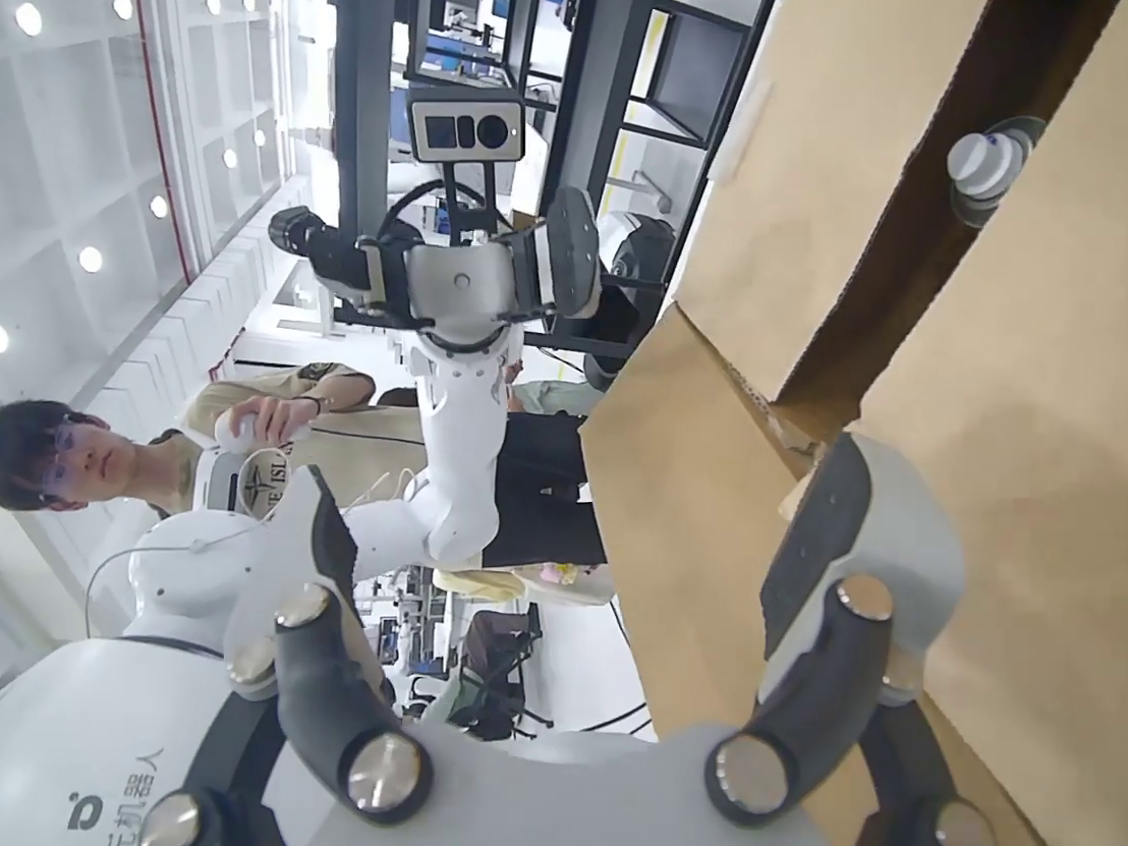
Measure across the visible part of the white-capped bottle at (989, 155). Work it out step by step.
Actual size ≈ 3.7 cm
Opposite edges: (953, 209), (1015, 117)
Apparent size = √((1015 - 953)² + (209 - 117)²) = 111 px
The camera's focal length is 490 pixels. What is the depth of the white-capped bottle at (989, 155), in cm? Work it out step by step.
Depth = focal length × actual size / apparent size = 490 × 3.7 / 111 = 16.3 cm
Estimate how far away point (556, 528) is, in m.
1.008
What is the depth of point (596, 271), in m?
0.236
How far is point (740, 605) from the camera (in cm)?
20.5
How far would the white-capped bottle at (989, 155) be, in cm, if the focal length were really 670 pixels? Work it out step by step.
Depth = focal length × actual size / apparent size = 670 × 3.7 / 111 = 22.3 cm
